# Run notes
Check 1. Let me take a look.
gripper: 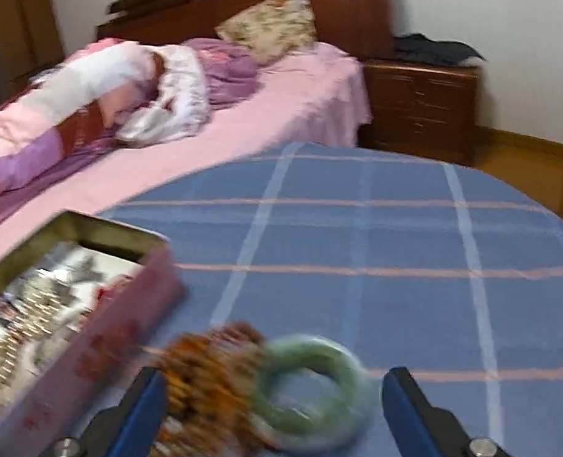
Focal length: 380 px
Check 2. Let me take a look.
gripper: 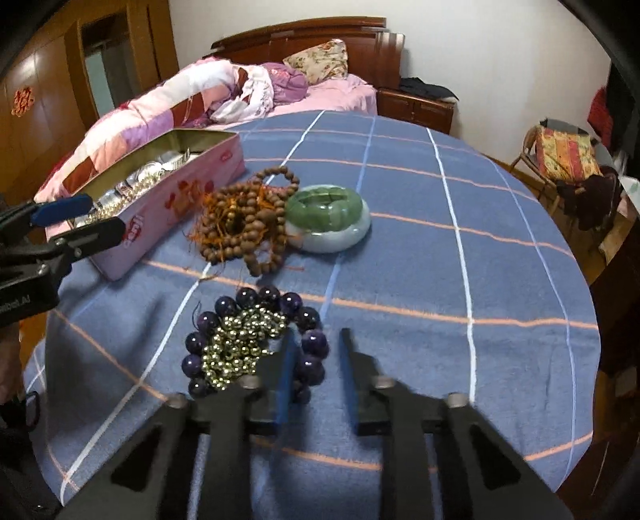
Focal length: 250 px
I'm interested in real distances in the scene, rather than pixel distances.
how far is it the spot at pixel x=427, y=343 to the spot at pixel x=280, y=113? 1112 millimeters
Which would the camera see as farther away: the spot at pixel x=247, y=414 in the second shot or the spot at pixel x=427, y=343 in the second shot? The spot at pixel x=427, y=343 in the second shot
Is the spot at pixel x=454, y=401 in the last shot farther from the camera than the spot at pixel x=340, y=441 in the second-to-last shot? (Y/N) N
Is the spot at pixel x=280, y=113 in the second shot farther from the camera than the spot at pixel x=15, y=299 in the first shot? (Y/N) Y
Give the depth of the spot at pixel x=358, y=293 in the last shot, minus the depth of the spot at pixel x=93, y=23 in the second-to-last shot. -2296 millimeters
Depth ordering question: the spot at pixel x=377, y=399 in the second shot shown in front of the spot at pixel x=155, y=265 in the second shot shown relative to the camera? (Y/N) Y
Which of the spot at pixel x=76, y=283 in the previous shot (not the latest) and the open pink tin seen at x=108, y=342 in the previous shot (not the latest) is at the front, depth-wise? The open pink tin seen at x=108, y=342 in the previous shot (not the latest)
